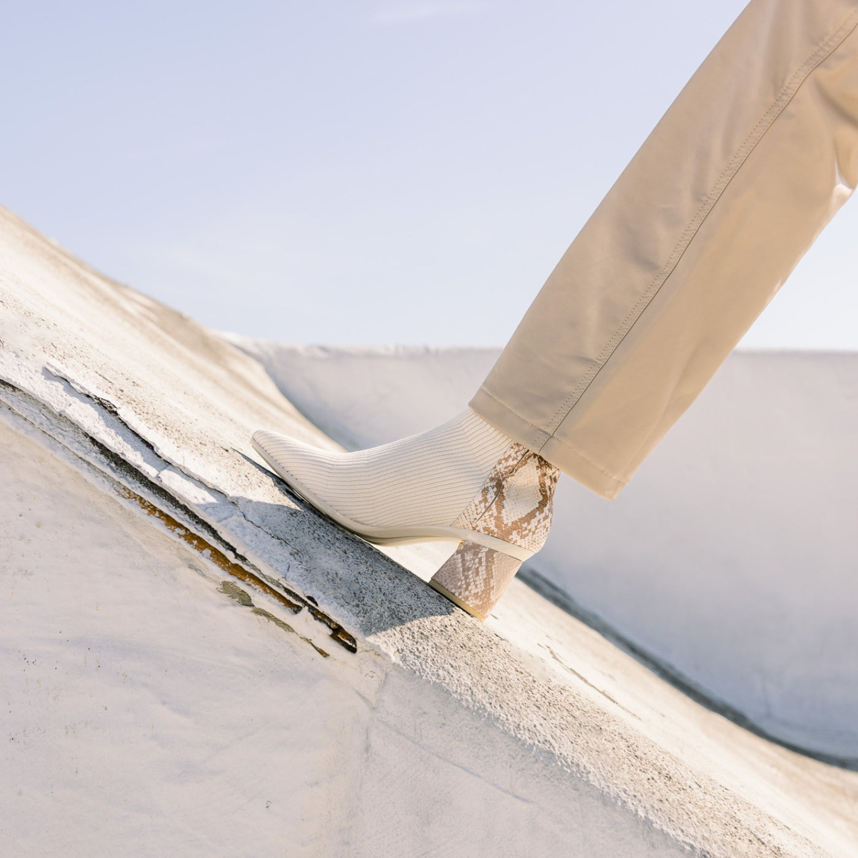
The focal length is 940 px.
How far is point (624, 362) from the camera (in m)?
0.712
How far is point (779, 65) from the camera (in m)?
0.673
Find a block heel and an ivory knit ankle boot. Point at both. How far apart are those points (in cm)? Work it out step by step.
Block heel: at (475, 577), depth ≈ 77.1 cm
Ivory knit ankle boot: at (433, 497), depth ≈ 76.9 cm
Difference in the image plane ≈ 7.4 cm
Depth difference = 77.1 - 76.9 = 0.2 cm
Total distance = √(difference in the image plane² + depth difference²) = √(7.4² + 0.2²) = 7.4 cm
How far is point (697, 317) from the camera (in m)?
0.707
